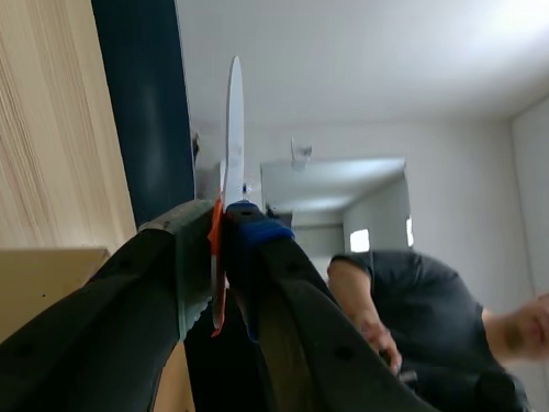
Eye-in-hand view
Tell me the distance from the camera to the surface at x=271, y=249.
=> 10 cm
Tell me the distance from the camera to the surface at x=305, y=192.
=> 333 cm
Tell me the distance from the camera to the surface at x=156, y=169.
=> 60 cm
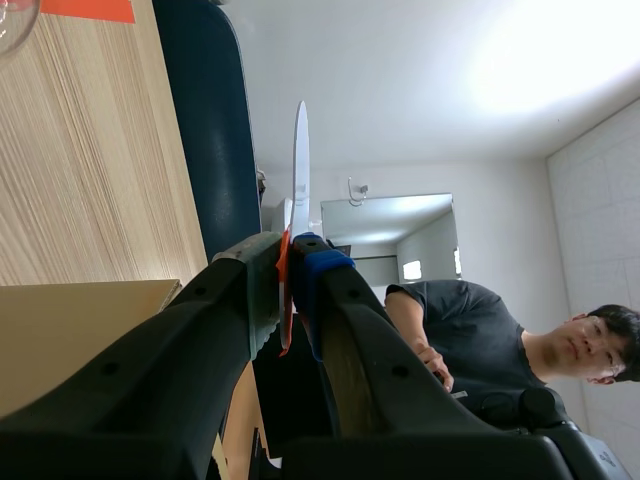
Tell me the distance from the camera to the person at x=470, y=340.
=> 110 cm
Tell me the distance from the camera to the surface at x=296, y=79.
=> 184 cm
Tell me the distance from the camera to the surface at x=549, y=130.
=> 246 cm
